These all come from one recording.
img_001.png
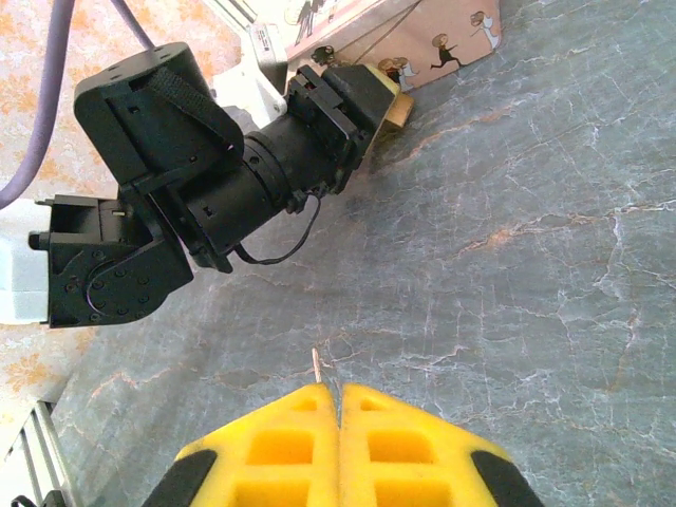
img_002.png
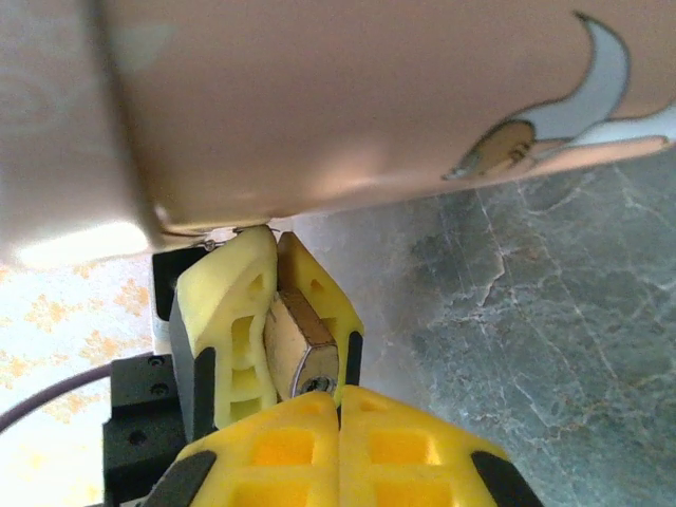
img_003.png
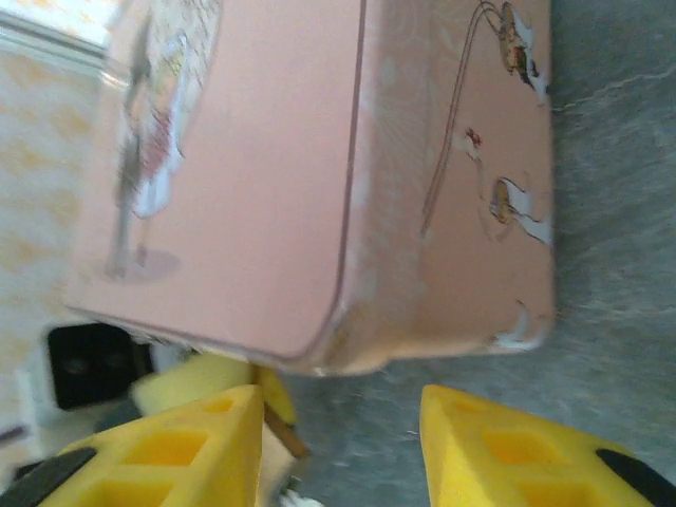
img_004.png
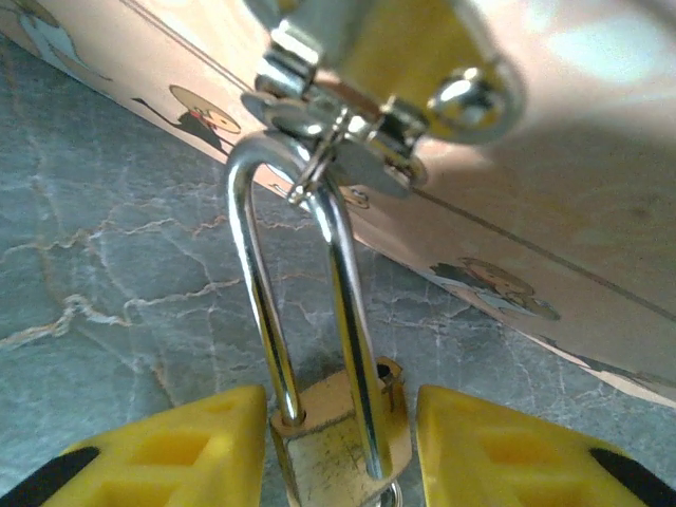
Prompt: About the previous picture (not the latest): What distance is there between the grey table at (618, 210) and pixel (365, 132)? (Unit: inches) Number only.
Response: 3.7

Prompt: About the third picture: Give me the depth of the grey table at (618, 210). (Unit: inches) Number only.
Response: 5.0

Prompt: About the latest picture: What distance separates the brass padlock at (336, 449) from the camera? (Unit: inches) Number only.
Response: 3.1

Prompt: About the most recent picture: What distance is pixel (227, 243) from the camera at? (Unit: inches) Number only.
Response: 3.9

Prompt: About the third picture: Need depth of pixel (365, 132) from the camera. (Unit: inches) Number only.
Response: 3.1

